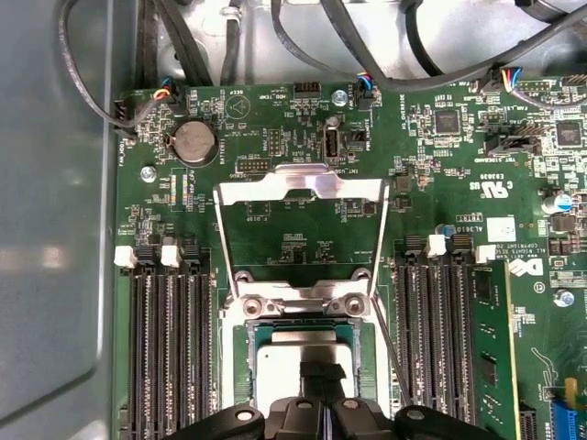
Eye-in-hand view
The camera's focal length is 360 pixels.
[request] Point to the cpu cover, then give the depth in inches. It may not be in the frame, in which case answer "null".
[reply] (276, 188), 5 inches
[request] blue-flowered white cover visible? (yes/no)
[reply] no
[request] What's the distance from my viewpoint to the spot at pixel (75, 236)? A rough figure will do.
[reply] 6 inches
[request] Judging from the image, how far is the spot at pixel (338, 115) from the spot at pixel (62, 226)? A rough figure will do.
[reply] 5 inches
